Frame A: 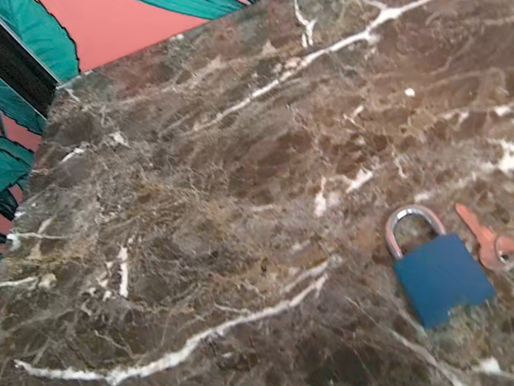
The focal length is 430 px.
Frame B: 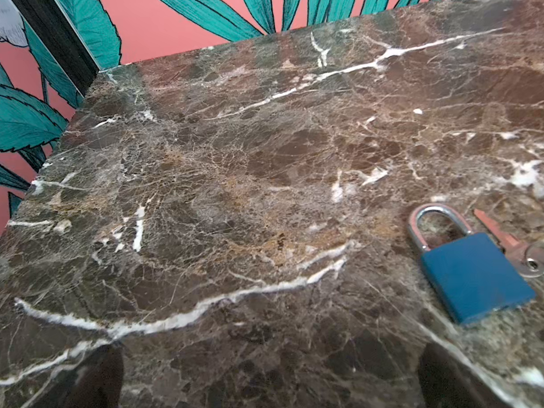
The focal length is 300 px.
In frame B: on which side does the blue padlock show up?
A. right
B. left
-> A. right
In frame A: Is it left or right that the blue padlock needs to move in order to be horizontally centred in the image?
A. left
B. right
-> A. left
